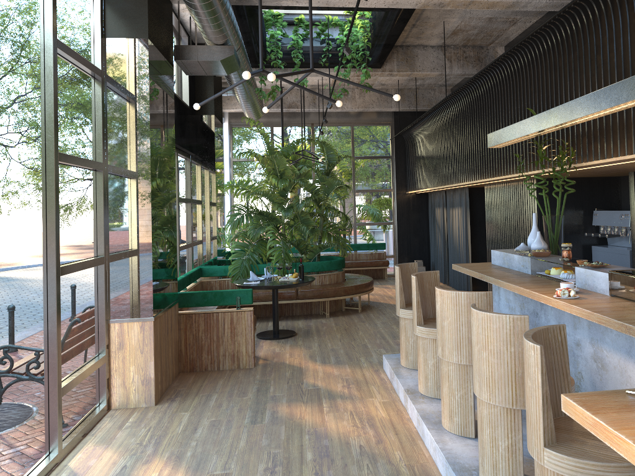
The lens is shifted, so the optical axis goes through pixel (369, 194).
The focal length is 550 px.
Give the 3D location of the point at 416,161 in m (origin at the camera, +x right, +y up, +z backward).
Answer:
(1.04, 0.73, -12.30)

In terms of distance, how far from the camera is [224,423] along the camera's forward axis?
4.41 m

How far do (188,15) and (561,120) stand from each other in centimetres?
556

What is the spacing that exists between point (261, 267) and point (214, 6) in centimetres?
484

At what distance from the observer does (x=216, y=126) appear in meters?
9.14

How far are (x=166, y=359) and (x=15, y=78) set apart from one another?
9.83 ft

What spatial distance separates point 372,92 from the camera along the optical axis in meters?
12.7

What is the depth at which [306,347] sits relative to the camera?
22.3 ft

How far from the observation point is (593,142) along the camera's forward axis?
499cm

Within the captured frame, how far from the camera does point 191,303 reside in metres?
5.92

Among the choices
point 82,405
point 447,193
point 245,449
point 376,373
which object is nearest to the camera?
point 245,449

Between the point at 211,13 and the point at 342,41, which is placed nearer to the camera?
the point at 211,13

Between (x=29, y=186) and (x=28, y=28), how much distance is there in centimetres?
105

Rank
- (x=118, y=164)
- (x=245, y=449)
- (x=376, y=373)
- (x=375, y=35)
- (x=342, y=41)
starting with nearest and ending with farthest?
(x=245, y=449) → (x=118, y=164) → (x=376, y=373) → (x=375, y=35) → (x=342, y=41)

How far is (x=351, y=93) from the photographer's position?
12620mm

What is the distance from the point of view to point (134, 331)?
191 inches

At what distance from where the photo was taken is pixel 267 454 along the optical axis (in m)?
3.82

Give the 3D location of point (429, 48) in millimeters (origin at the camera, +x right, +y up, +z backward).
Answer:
(1012, 2498, -9419)

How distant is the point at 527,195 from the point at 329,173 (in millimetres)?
3625

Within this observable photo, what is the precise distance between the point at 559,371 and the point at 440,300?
1318 millimetres

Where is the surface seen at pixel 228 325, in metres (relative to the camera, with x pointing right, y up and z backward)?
(-1.52, -1.42, -5.93)

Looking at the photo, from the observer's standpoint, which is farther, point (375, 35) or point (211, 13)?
point (375, 35)

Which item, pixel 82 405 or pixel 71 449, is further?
pixel 82 405
